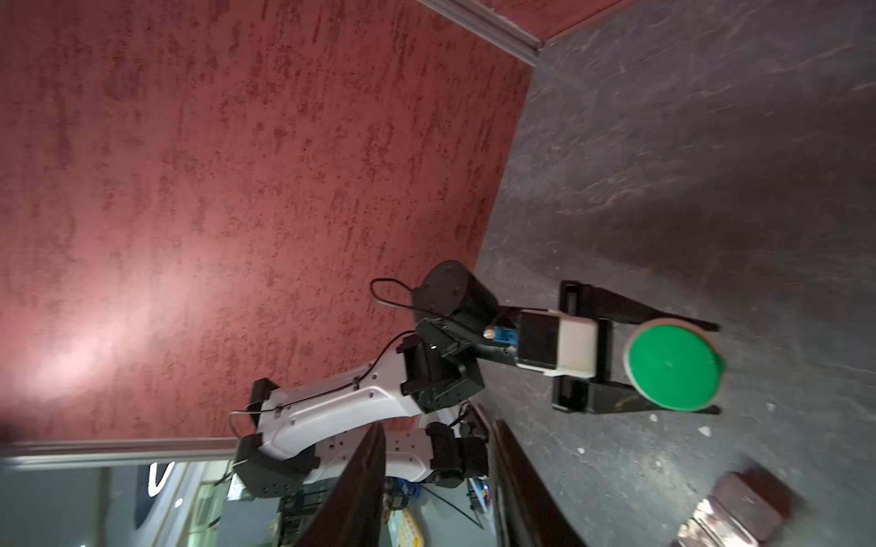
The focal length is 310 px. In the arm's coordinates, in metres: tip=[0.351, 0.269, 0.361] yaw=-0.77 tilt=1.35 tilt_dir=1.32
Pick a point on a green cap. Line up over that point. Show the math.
Green cap: at (673, 361)
Spot straight below the gripper: (864, 451)
Offset right in the image ≈ 0.004 m
Offset up in the image ≈ 0.037 m
Image right, in the arm's axes = (cos(yaw), sin(yaw)) = (cos(-0.77), sin(-0.77)) = (0.718, -0.696)
Image up, in the arm's axes = (-sin(yaw), cos(yaw)) = (0.696, 0.718)
Move = offset right × image right + offset up × image up = 0.004 × (0.718, -0.696) + 0.037 × (0.696, 0.718) = (0.029, 0.024) m
New position = tip + move = (0.351, 0.269) + (0.029, 0.024) = (0.380, 0.293) m
Length of the move = √(0.029² + 0.024²) = 0.038 m
Lined up to begin with (within 0.02 m)? 0.038 ≥ 0.02, so no
